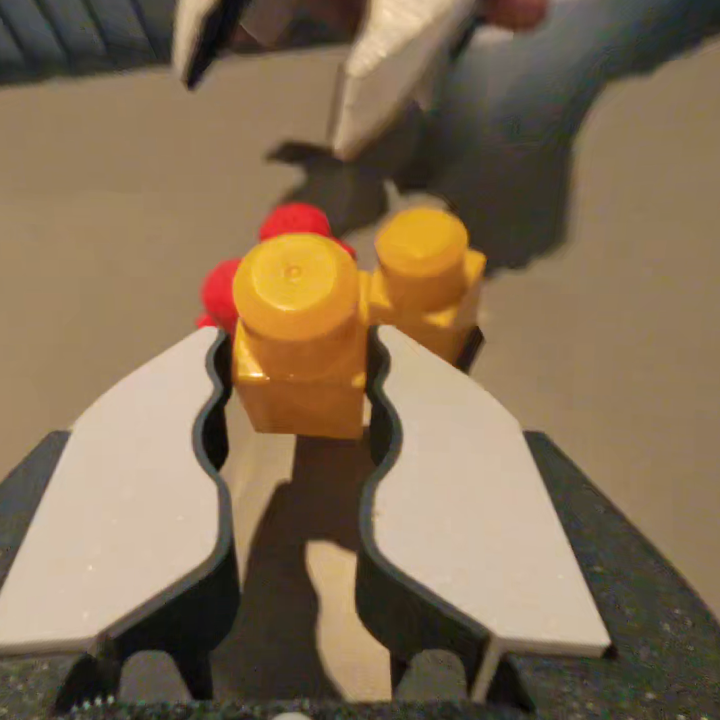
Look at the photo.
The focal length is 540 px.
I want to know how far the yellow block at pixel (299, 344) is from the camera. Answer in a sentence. Relative to the camera, the yellow block at pixel (299, 344) sits at a depth of 11.1 centimeters.
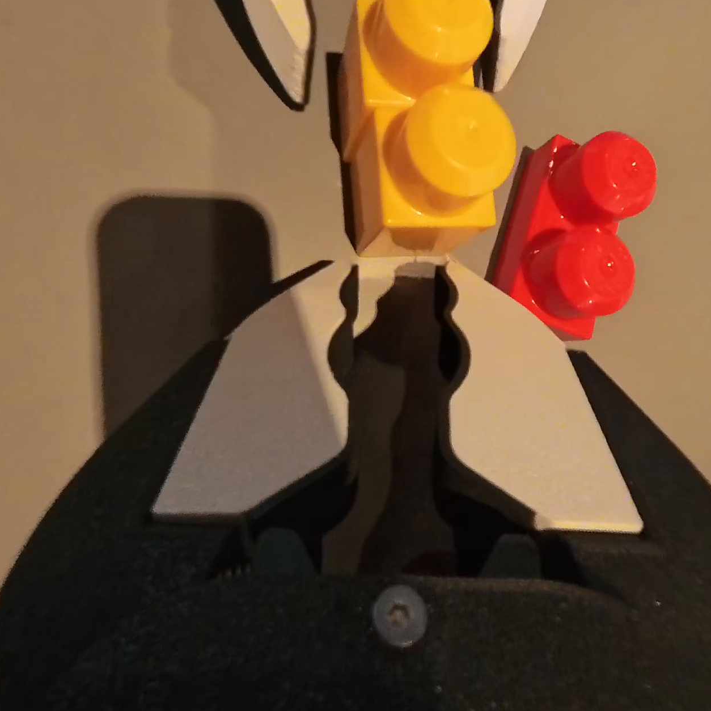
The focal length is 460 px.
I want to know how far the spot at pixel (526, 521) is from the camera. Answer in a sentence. Relative to the camera, the spot at pixel (526, 521) sits at a depth of 6.6 centimeters.
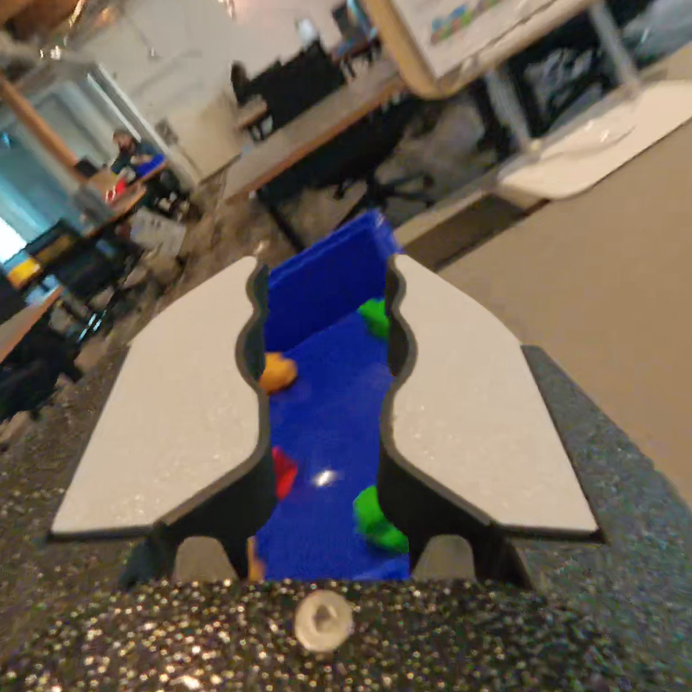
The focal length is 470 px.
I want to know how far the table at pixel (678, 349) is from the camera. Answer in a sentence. Relative to the camera, the table at pixel (678, 349) sits at a depth of 33.6 centimeters.
